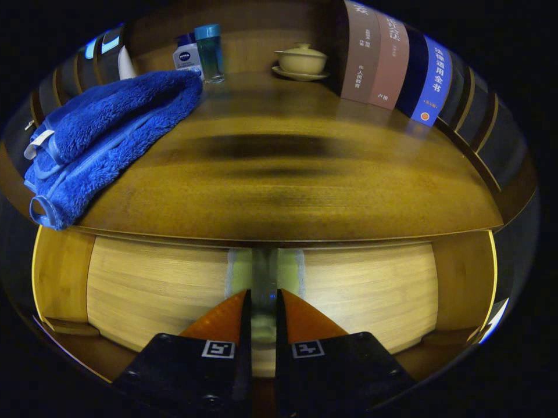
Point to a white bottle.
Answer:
(187,58)

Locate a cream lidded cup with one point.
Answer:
(301, 58)

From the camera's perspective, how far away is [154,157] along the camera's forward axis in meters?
0.107

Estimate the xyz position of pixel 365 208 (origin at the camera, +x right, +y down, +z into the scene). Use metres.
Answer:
(0.044, -0.001, 0.090)

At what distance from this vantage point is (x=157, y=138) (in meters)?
0.118

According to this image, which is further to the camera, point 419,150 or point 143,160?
point 419,150

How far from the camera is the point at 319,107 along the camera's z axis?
0.155m

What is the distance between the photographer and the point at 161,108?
0.112 metres

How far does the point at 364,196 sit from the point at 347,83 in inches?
6.77

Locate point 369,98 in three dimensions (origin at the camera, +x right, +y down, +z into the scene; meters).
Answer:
(0.112, -0.154, 0.172)

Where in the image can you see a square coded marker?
(218, 349)

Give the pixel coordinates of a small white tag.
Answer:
(38,141)

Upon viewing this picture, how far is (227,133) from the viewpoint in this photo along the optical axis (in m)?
0.121

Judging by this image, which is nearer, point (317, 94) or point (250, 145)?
point (250, 145)

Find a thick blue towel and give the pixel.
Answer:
(110, 128)

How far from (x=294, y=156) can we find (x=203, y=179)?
5.4 centimetres

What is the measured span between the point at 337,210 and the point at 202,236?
63mm

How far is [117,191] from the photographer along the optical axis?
0.089 meters

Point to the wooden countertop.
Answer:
(296, 197)

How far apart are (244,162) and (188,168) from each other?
0.111 feet

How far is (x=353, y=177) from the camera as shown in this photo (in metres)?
0.102

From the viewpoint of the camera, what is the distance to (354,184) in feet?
0.322

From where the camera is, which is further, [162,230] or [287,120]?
[287,120]
